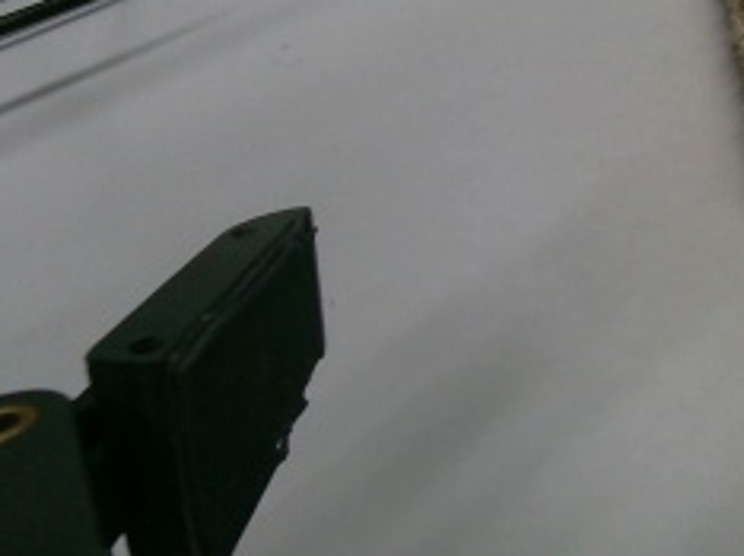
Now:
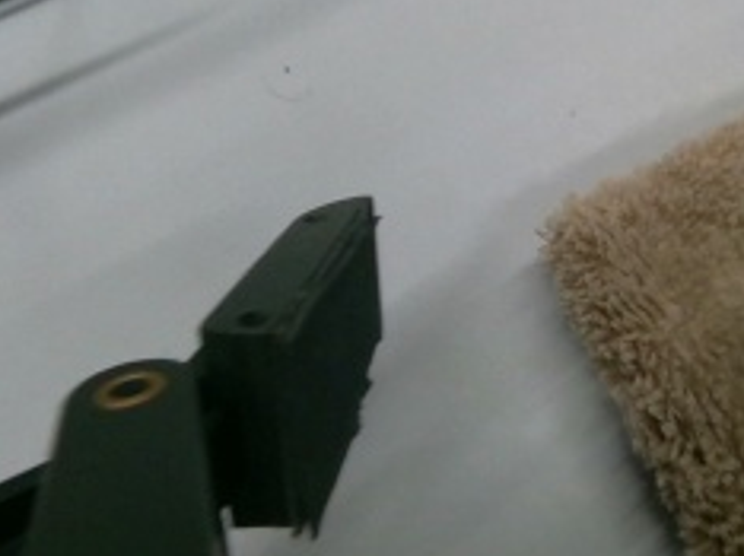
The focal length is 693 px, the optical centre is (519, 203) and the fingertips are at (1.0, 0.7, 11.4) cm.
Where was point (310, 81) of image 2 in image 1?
[303, 54]
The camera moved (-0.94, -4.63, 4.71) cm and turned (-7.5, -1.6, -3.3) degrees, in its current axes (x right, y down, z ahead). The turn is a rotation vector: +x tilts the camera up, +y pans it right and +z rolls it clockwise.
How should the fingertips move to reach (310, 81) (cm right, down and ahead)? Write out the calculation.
Same point in image 1: (303, 54)
Lens distortion: small
Corrected for the turn = (303, 54) rotated by (7.5, 1.6, 3.3) degrees = (328, -55)
Shift in y = -55 - 81 = -136 px
Pixels from centre = -55 - 203 = -258 px
Depth = (focal length × move down - pixels from centre × move ahead) / shift = (693 × (-4.63) - (-258) × 4.71) / (-136) = (-3208.59 - (-1215.18)) / (-136) = -1993.41 / (-136) = 14.7 cm
Right of the camera = (x - centre x) × depth / focal length = (310 - 519) × 14.7 / 693 = -4.4 cm
Down from the camera = (y - centre y) × depth / focal length = (81 - 203) × 14.7 / 693 = -2.6 cm
Offset = (right, down, depth) - fingertips = (-4.4, -2.6, 14.7) - (1.0, 0.7, 11.4) = (-5.4, -3.3, 3.3) cm
Is that point where the fingertips would close? no
